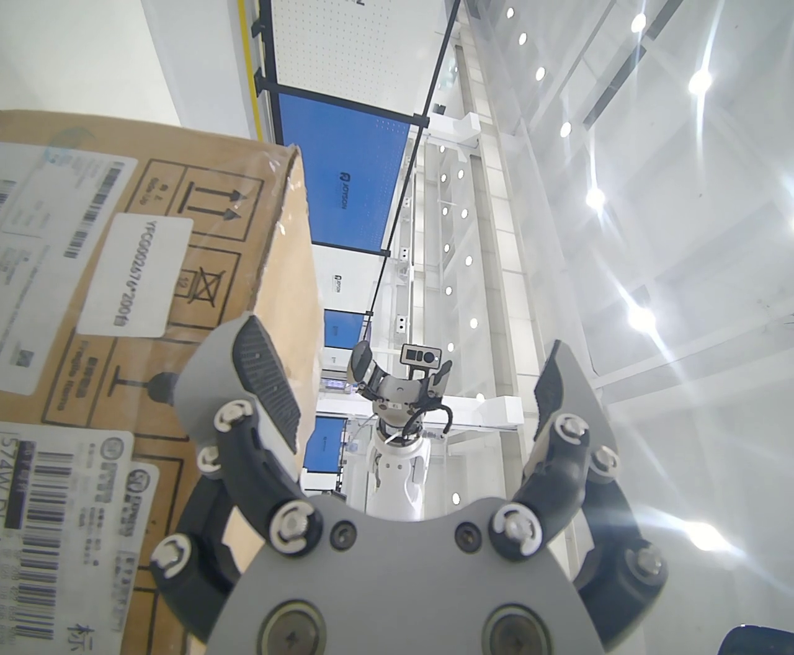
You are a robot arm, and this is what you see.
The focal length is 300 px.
Input: Please check if the white printed label at (x=131, y=294)'s width goes beyond 2.9 inches.
Output: no
Input: Guess how far the white printed label at (x=131, y=294) is from the lens. Roughly is fine. Reply in plain English.
Output: Around 4 inches.
